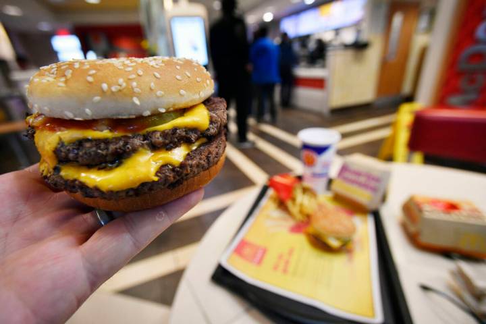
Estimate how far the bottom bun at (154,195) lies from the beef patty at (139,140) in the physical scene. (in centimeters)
Approximately 3 centimeters.
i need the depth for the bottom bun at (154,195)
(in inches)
Looks like 6 inches.
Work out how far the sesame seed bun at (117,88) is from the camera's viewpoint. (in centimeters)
Around 14 centimeters.
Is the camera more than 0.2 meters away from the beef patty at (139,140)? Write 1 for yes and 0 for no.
0
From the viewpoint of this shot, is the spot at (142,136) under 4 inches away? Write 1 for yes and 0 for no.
0
